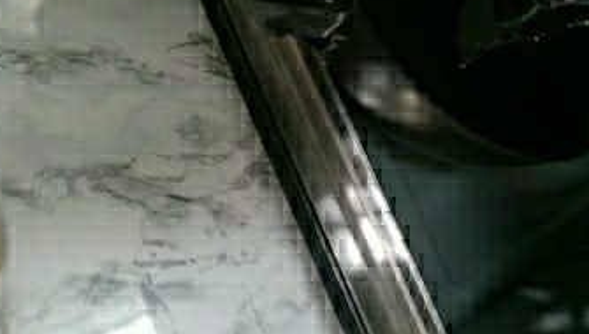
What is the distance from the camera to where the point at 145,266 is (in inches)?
9.27

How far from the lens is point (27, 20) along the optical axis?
23.8cm

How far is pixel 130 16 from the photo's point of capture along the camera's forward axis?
25.9 centimetres

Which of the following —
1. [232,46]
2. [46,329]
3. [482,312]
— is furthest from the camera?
[482,312]

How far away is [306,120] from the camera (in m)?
0.239

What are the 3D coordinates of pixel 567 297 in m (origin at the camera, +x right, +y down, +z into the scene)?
(0.113, 0.054, 0.227)

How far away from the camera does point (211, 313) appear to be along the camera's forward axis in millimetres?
244

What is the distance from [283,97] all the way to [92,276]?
11.0 centimetres

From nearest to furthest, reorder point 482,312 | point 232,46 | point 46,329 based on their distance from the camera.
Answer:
1. point 46,329
2. point 232,46
3. point 482,312

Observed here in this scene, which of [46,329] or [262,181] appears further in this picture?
[262,181]

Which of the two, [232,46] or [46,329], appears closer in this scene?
[46,329]

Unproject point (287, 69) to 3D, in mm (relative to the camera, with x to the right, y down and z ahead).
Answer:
(-3, -43, 240)

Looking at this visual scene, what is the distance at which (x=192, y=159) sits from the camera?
255mm

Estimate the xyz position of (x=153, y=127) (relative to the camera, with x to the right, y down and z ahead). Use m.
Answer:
(-0.065, -0.018, 0.251)

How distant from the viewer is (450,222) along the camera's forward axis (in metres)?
0.278

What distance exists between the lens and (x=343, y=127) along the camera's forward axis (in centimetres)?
23.8

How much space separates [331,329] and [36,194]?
5.80 inches

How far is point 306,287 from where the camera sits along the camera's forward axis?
266 mm

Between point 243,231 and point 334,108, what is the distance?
73mm

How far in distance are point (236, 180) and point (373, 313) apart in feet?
0.289

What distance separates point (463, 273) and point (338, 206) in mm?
81

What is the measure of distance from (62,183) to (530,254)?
23.8 cm

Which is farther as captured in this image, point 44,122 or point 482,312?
point 482,312
